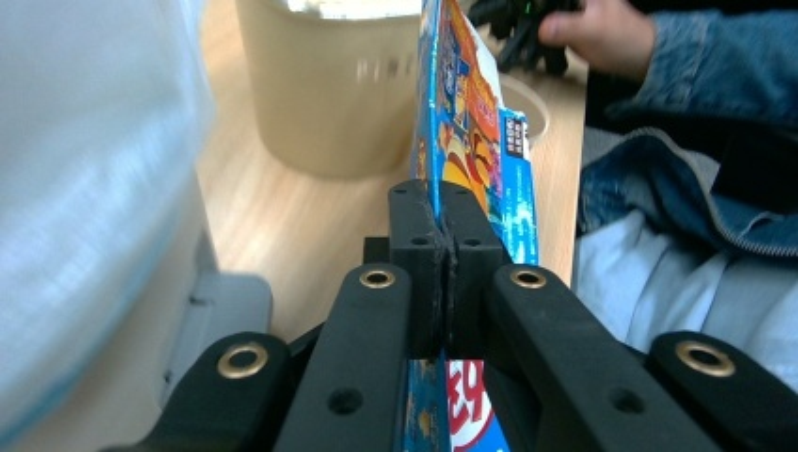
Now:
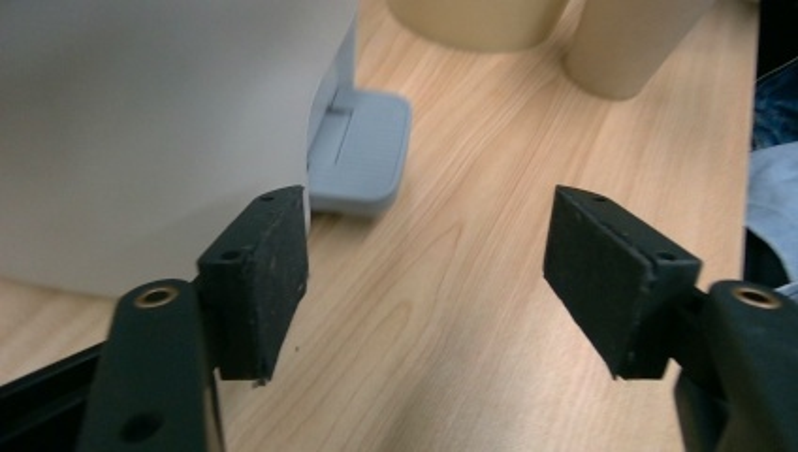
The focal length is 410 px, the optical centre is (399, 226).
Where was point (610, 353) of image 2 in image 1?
on the gripper
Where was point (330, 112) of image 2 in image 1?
[193, 302]
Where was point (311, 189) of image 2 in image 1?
hidden
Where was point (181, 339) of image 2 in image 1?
on the gripper
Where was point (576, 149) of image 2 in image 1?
hidden
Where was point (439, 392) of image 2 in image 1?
out of view
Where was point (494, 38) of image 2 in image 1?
[357, 170]
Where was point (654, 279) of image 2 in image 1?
on the gripper
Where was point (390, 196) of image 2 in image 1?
hidden
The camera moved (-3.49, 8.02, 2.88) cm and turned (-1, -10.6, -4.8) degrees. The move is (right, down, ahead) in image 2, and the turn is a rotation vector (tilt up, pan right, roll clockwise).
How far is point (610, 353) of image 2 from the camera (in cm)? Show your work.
Match in image 1: it moves with the camera, so can't triangulate
Estimated depth ≈ 7.7 cm
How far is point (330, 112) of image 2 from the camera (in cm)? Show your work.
Match in image 1: (193, 302)
Lens distortion: small
Without the rotation = (193, 302) rotated by (1, 10.6, 4.8) degrees = (276, 276)
Parallax in y = 276 - 112 = 164 px
Pixels from centre = 276 - 226 = 50 px
Depth = (focal length · move down - pixels from centre · move ahead) / parallax = (410 · 8.02 - 50 · 2.88) / 164 = (3288.2 - 144) / 164 = 3144.2 / 164 = 19.2 cm
